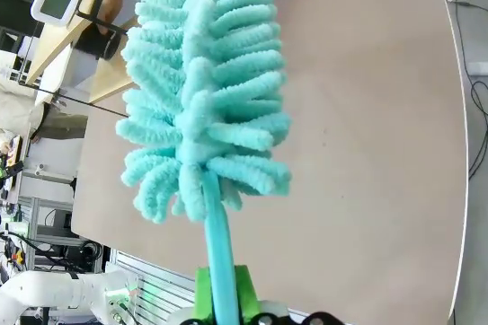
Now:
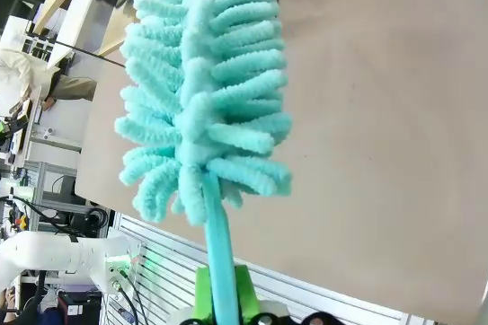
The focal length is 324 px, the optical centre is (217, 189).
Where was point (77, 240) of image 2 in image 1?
[77, 276]
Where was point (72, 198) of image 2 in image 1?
[65, 231]
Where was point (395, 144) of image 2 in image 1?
[364, 183]
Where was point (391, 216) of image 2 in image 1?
[363, 248]
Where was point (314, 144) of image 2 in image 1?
[292, 185]
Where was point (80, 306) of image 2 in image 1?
out of view
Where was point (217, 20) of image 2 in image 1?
moved
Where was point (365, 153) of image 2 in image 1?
[337, 192]
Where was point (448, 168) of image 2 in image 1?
[412, 202]
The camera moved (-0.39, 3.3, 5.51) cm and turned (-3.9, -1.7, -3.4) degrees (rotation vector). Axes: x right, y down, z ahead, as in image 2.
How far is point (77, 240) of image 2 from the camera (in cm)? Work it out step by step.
In image 1: (77, 276)
Lens distortion: too large to triangulate
Depth by eye ≈ 93.8 cm
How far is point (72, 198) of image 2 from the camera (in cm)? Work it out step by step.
In image 1: (65, 231)
Lens distortion: too large to triangulate
Depth by eye ≈ 291.0 cm
